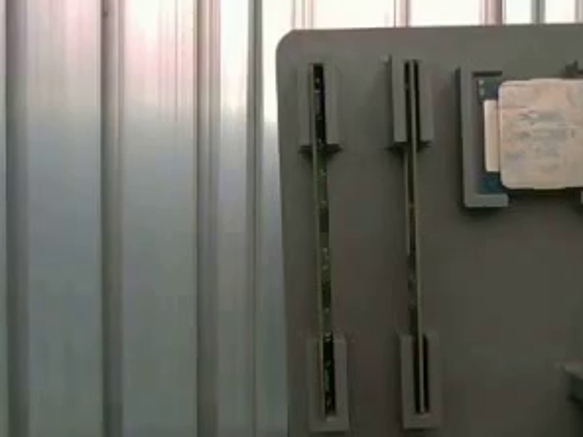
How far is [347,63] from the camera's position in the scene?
317 millimetres

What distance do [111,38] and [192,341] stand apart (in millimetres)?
132

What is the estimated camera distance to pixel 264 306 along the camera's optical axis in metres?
0.33

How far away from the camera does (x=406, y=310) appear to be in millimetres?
314

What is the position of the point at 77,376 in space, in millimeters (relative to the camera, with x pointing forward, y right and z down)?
(330, -89, 67)

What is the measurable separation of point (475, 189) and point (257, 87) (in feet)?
0.33

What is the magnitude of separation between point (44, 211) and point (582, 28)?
23.6cm

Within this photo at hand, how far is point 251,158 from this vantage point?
0.33 meters

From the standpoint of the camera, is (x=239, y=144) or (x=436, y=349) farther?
(x=239, y=144)

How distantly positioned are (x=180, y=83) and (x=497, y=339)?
170mm

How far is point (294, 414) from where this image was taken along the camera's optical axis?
0.32 m

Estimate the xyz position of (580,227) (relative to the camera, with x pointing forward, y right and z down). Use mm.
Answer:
(312, 119, 4)

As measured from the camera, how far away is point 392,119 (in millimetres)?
301

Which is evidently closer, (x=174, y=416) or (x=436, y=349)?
(x=436, y=349)

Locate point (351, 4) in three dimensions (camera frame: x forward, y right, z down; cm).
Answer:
(32.7, 2.6, -8.9)

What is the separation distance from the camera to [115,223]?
331mm

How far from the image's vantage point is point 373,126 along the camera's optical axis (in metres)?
0.32

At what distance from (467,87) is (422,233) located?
0.06 metres

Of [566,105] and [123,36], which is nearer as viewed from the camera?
[566,105]

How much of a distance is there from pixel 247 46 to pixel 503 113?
0.360ft

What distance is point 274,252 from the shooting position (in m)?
0.33
